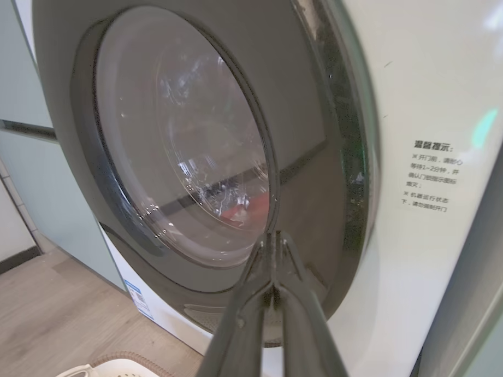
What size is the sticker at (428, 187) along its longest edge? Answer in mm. Around 50 mm, longest side.
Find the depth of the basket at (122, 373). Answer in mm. The depth is 465 mm.
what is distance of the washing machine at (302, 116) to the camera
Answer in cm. Around 15.9 cm.
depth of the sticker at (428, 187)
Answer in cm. Roughly 18.3 cm from the viewpoint.
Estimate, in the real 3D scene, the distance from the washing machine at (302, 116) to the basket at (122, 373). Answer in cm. Straight line: 55.3 cm.
